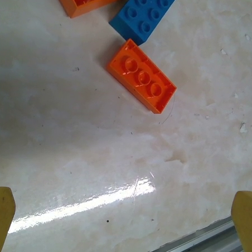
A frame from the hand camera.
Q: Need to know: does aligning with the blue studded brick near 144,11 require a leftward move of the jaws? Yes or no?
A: no
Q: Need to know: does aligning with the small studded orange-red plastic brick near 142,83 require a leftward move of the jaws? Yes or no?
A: no
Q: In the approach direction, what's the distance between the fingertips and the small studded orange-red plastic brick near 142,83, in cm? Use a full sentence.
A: The approach depth from the fingertips to the small studded orange-red plastic brick near 142,83 is about 11.9 cm.
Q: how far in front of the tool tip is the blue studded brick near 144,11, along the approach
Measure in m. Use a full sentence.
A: The gripper's remaining advance to be level with the blue studded brick near 144,11 is 0.136 m.
